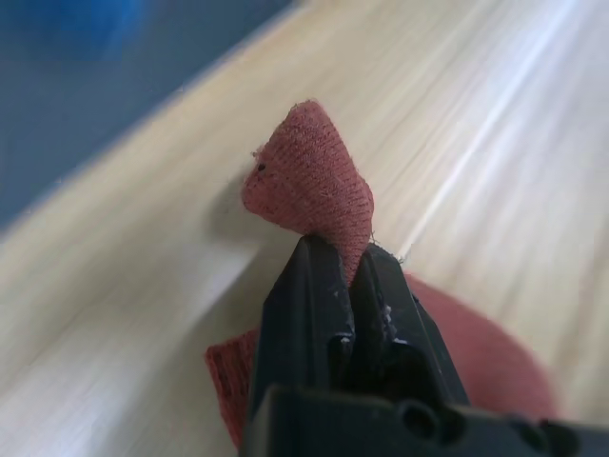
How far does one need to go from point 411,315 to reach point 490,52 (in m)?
0.19

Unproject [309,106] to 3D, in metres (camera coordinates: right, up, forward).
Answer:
(0.001, 0.028, 0.084)

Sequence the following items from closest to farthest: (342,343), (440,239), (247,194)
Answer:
(342,343) < (247,194) < (440,239)

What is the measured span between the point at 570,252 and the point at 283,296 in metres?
0.16

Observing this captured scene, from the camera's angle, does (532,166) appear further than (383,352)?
Yes

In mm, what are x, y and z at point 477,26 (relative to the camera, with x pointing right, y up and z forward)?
(94, 111, 203)

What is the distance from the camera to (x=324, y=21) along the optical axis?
0.590ft

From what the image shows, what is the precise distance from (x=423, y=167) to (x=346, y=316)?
4.57 inches

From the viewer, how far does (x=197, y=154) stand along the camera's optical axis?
13.0 cm

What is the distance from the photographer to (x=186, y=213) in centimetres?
12.2

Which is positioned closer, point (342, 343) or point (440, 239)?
point (342, 343)

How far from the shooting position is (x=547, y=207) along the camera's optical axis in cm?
17.4

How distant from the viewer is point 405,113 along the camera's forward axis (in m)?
0.17

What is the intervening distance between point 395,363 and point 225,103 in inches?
4.56

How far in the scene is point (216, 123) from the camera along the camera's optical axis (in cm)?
13.7

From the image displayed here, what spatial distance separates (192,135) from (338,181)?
0.243 ft

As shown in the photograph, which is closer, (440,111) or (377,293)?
(377,293)

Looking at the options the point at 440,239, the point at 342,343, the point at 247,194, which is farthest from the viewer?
the point at 440,239

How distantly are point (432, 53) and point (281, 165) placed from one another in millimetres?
149

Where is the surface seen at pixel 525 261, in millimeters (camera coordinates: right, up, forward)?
(95, -14, 161)

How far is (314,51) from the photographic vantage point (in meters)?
0.17

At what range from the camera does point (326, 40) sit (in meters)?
0.18

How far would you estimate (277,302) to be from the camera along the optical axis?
0.226 feet
